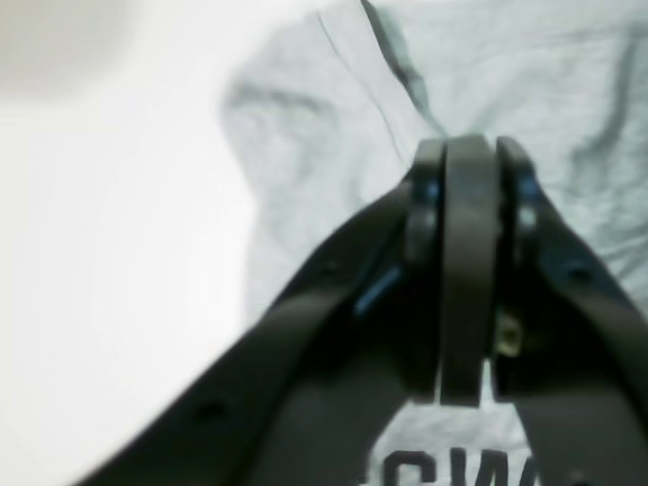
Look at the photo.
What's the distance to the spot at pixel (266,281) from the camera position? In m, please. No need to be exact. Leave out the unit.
0.31
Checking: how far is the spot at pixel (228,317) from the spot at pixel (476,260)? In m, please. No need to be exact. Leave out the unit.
0.24
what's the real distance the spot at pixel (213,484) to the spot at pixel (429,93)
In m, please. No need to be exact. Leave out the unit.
0.29
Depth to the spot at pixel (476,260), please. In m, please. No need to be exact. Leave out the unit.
0.09
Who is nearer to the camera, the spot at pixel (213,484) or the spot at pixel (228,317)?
spot at pixel (213,484)
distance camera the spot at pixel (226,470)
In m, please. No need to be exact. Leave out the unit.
0.06
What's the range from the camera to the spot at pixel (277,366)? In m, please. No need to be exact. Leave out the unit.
0.07
